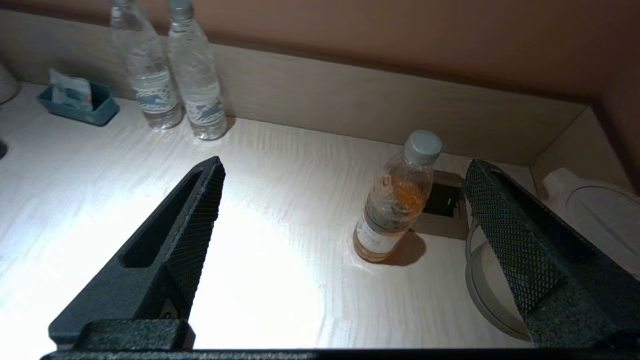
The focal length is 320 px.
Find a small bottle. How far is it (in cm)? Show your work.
Pixel: (190, 46)
Opposite edges: (173, 73), (214, 65)
Size in pixels = sqrt((214 - 173)**2 + (73 - 65)**2) = 42 px
Physical size ~ 6.2 cm
Distance from the camera = focal length * physical size / size in pixels = 320 * 6.2 / 42 = 47.2 cm
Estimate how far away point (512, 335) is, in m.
0.418
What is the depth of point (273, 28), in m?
0.486
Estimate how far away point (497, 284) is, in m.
0.390
